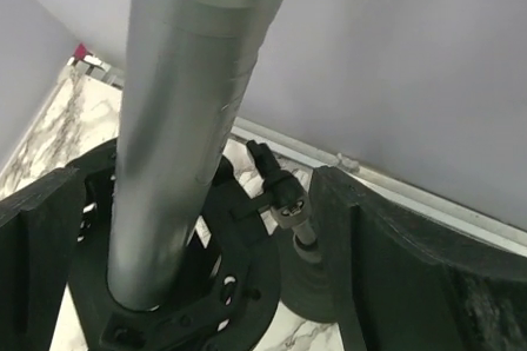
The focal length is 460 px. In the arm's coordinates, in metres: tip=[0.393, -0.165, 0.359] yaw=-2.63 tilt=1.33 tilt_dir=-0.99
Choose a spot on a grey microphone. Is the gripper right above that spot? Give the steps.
Grey microphone: at (187, 70)
Where the gripper would land: (196, 180)
Error right in the picture ≈ 0.015 m
Error up in the picture ≈ 0.010 m
Picture right, in the arm's axes = (cos(yaw), sin(yaw)) = (cos(-2.63), sin(-2.63)) = (-0.872, -0.490)
Picture up, in the arm's axes = (-sin(yaw), cos(yaw)) = (0.490, -0.872)
Move = error right × picture right + error up × picture up = 0.015 × (-0.872, -0.490) + 0.010 × (0.490, -0.872) = (-0.008, -0.016) m
Target = tip + move = (0.393, -0.165) + (-0.008, -0.016) = (0.385, -0.181) m
Length of the move = √((-0.008)² + (-0.016)²) = 0.018 m
Lined up (within 0.02 m)? 0.018 < 0.02, so yes
